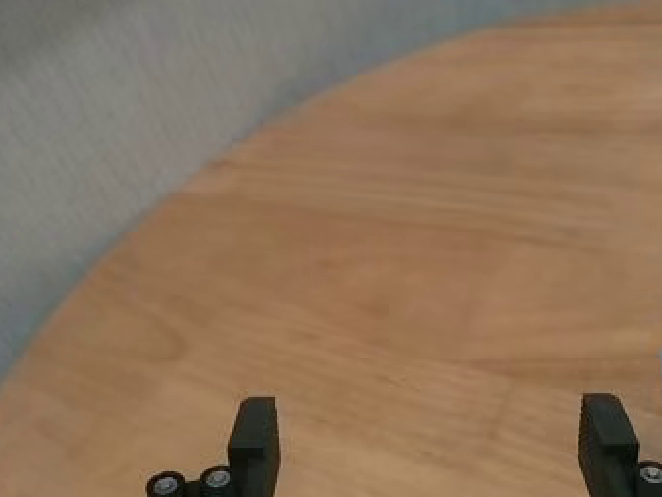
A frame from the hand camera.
**Question:** Farther one, point column 0, row 305 or point column 572, row 301?
**Answer:** point column 0, row 305

**Question:** Camera distance of point column 515, row 162, in metres?
**Answer:** 0.411 m

**Question:** Say how much deeper point column 109, row 38 sits than point column 417, row 386. (in metres)
**Answer:** 0.125 m

**Question:** Camera distance of point column 435, row 444, in metres?
**Answer:** 0.302 m

